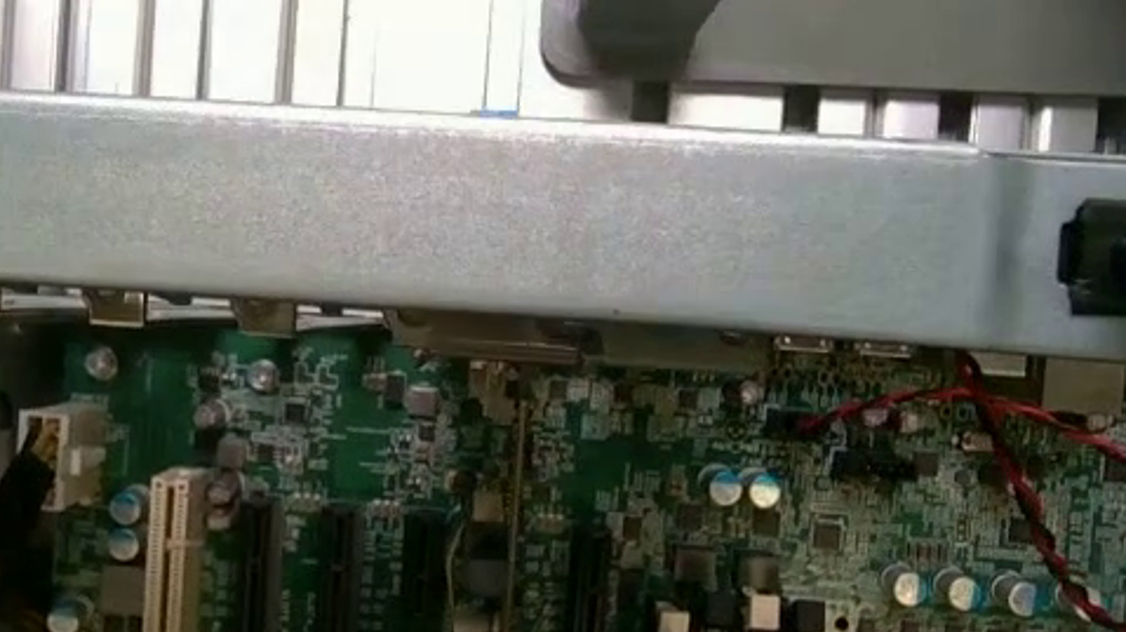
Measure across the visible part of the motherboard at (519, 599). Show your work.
Actual size ≈ 25.9 cm
Opposite edges: (53, 578), (1096, 625)
Apparent size = √((1096 − 53)² + (625 − 578)²) = 1044 px
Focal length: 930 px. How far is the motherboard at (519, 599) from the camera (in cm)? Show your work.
Depth = focal length × actual size / apparent size = 930 × 25.9 / 1044 = 23.1 cm
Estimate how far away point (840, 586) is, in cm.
22.5
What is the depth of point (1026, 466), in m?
0.221
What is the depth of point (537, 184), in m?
0.077
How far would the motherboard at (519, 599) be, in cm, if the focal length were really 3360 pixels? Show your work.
Depth = focal length × actual size / apparent size = 3360 × 25.9 / 1044 = 83.4 cm
